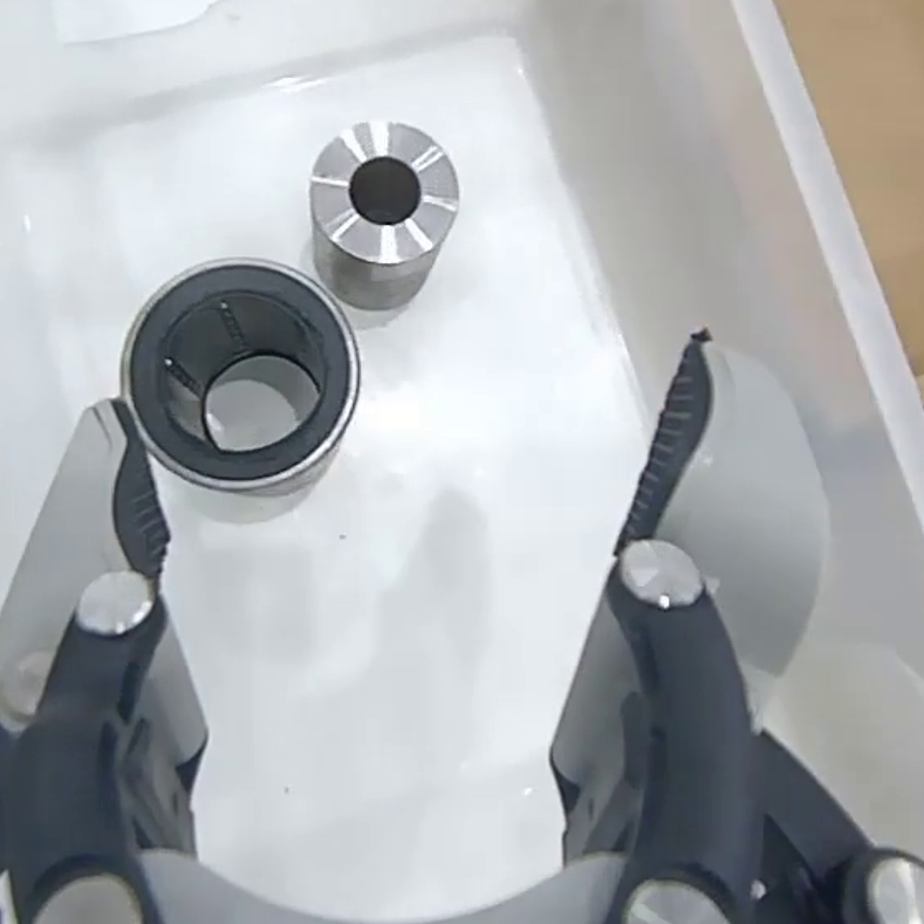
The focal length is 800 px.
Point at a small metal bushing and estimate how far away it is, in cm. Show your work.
Pixel: (383, 181)
Opposite edges: (312, 214), (457, 214)
Size in pixels = 457 - 312 = 145 px
Actual size ≈ 3.6 cm
Depth = focal length · actual size / size in pixels = 800 · 3.6 / 145 = 19.9 cm
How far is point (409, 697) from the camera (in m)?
0.23
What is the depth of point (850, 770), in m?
0.20
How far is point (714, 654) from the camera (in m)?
0.08
